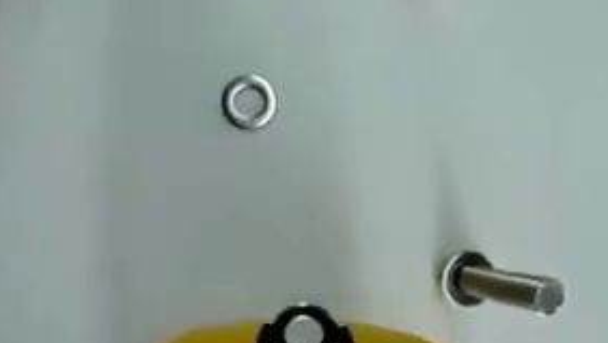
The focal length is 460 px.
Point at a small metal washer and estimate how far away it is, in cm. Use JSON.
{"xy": [249, 83], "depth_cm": 16.3}
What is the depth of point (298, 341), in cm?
12.1
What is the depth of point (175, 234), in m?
0.151
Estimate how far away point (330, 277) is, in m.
0.148
